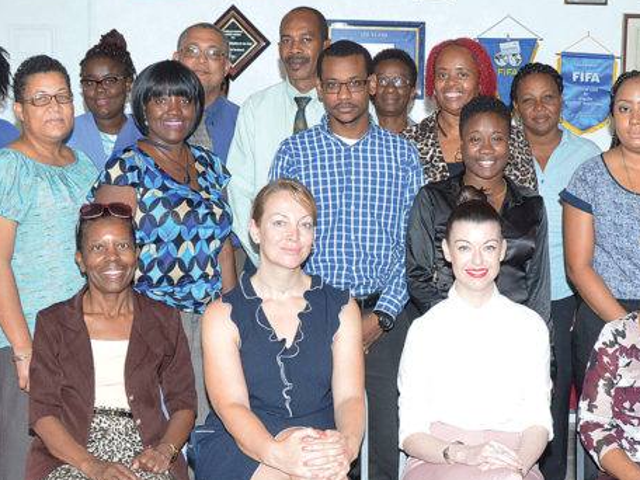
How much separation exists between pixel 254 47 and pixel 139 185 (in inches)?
114

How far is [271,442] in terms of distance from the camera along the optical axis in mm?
2485

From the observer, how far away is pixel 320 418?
269 cm

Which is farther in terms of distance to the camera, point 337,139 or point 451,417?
point 337,139

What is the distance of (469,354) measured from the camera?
2.69 meters

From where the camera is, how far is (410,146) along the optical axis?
10.7ft

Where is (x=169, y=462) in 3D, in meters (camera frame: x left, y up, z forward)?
(0.44, -0.66, 2.65)

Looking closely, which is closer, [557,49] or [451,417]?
[451,417]

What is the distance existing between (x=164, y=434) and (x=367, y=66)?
149cm

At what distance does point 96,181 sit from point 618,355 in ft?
5.75

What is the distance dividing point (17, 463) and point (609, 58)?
419cm

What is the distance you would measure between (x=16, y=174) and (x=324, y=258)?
3.44 ft

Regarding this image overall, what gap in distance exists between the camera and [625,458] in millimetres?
2546

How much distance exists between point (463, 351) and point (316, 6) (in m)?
3.38

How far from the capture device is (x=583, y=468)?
2.81 m

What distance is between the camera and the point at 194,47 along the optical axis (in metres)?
3.98

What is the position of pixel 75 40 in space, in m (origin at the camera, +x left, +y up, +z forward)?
(1.56, 1.28, 5.75)

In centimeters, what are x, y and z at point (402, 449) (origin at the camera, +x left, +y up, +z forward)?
(-27, -68, 284)

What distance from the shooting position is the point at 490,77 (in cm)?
385

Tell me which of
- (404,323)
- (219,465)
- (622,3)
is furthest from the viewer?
(622,3)

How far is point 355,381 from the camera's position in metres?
2.68

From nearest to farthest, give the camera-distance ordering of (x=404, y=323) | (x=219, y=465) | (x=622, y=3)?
(x=219, y=465) → (x=404, y=323) → (x=622, y=3)
